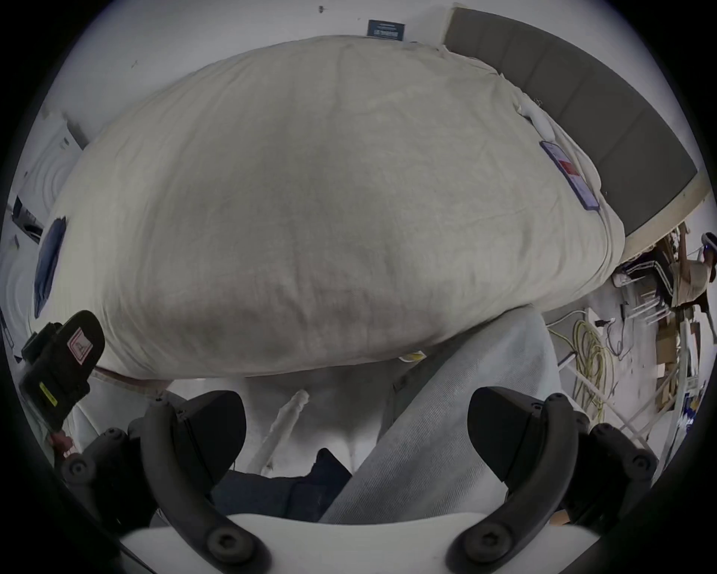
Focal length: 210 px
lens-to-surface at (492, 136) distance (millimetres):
221
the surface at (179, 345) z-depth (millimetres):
127
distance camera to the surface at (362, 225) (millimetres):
158
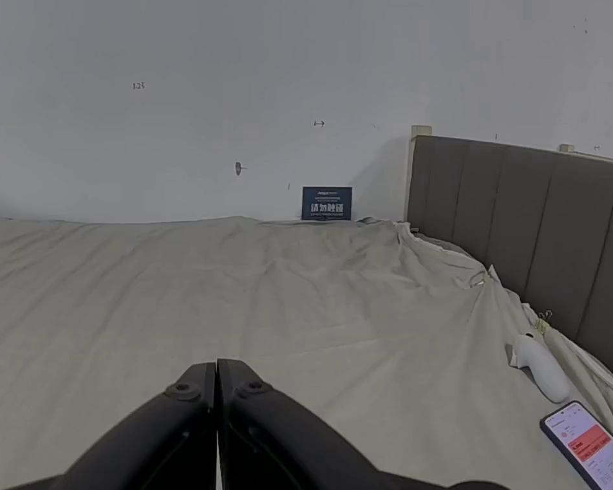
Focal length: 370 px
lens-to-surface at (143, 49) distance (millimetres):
996
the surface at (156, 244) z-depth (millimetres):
911
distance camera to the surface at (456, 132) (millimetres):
1280
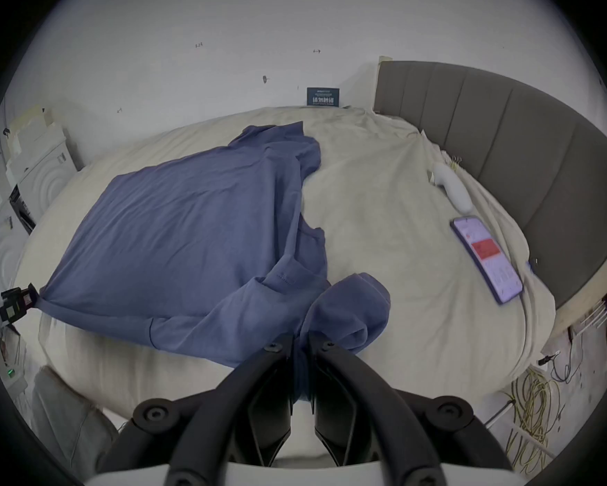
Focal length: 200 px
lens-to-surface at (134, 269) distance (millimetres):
213
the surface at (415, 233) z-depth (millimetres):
259
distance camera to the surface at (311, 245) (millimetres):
241
